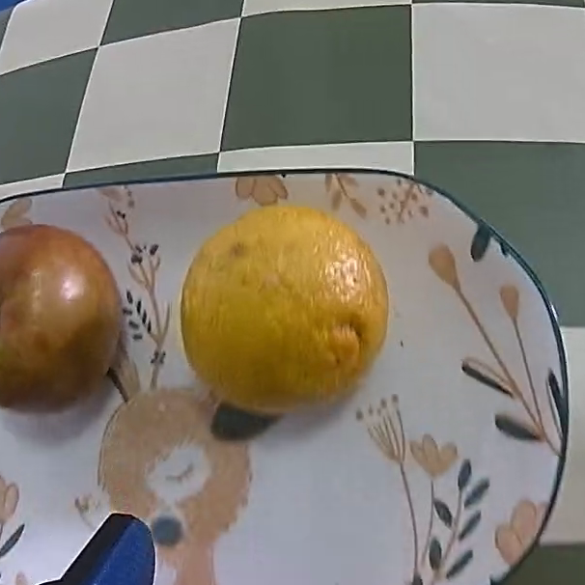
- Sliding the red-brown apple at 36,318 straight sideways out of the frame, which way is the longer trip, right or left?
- Right
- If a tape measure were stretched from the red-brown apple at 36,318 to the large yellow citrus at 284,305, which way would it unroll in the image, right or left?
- Right
